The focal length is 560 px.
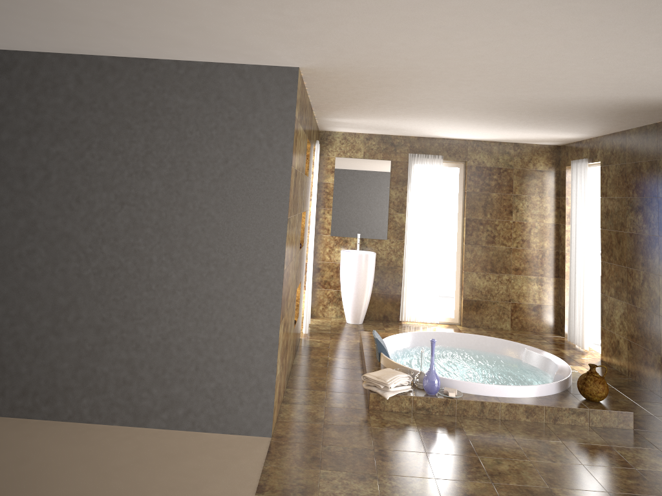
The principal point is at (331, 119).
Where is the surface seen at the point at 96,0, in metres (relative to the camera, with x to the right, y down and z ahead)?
(-1.19, -0.60, 2.83)

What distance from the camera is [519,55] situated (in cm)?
334

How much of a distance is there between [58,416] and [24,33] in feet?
8.32

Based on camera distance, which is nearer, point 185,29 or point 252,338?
point 185,29

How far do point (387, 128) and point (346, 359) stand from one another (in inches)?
110

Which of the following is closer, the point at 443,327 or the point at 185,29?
the point at 185,29

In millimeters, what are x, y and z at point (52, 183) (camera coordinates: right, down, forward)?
(-1963, 447, 3932)

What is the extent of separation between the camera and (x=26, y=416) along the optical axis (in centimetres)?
372

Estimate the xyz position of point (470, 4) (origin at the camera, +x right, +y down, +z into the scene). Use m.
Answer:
(0.64, -0.52, 2.55)

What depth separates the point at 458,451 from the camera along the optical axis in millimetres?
3643

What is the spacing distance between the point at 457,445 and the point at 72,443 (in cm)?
245

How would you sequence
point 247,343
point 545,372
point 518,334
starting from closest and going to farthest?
point 247,343 → point 545,372 → point 518,334

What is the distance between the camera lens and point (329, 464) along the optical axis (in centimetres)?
335

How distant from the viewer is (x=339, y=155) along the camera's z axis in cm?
775

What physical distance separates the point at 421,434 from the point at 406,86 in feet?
8.26

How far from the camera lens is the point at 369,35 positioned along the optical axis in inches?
123

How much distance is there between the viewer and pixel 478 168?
7.69 metres

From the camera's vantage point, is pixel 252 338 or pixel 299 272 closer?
pixel 252 338

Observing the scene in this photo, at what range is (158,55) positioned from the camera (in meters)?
3.93

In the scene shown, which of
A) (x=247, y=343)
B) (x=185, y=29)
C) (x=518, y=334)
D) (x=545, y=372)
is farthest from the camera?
(x=518, y=334)

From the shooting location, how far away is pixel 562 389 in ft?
15.1

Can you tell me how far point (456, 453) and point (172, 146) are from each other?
2.78 meters

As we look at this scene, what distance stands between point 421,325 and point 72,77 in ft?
17.7
